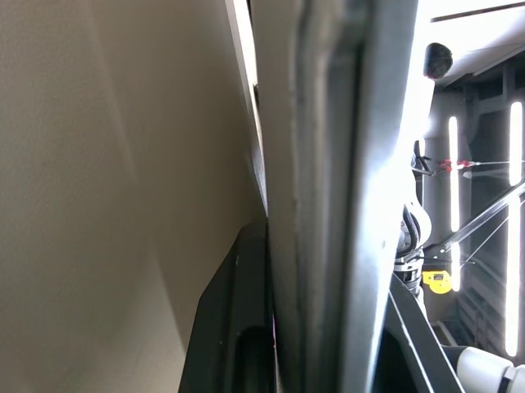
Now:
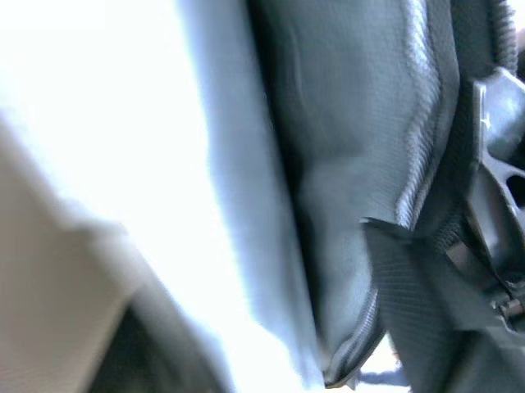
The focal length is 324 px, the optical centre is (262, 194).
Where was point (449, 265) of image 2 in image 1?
on the gripper
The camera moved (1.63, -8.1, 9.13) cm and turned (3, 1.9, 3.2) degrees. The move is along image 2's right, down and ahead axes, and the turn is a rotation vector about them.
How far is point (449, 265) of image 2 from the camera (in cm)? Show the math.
Same point in image 1: it moves with the camera, so can't triangulate
Depth by eye ~ 6.0 cm
